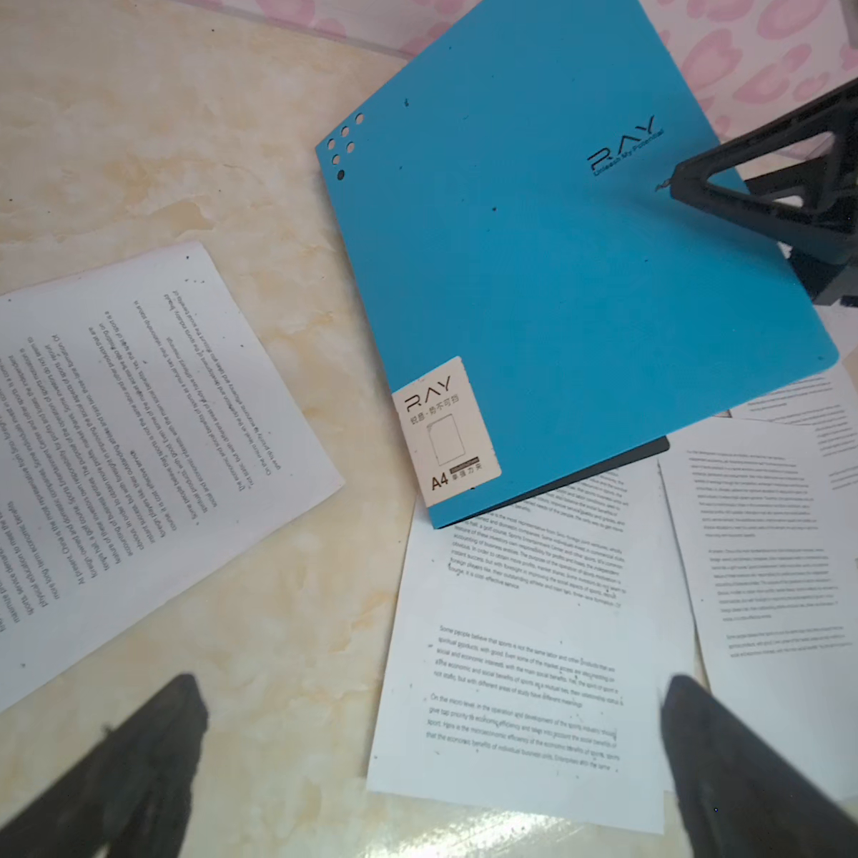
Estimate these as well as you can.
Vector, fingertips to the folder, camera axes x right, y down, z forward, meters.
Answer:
[0.092, -0.113, 0.189]
